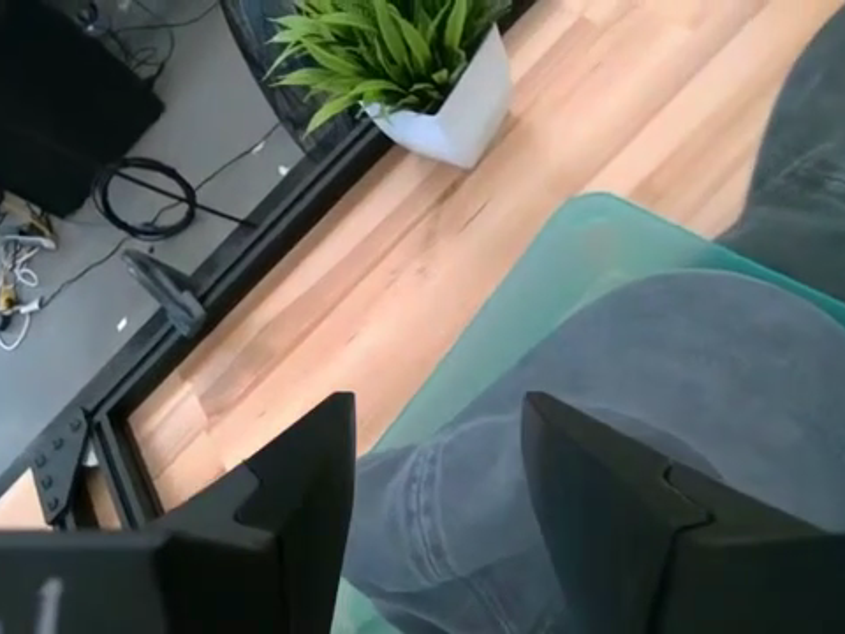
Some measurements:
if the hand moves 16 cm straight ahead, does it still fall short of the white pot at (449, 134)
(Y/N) Y.
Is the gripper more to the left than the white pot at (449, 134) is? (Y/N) Y.
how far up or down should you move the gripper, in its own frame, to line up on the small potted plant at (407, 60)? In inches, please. The gripper should go 3.2 in up.
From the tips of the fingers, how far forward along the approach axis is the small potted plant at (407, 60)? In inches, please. It's 8.7 in.
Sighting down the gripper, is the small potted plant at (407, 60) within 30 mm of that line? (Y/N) N.
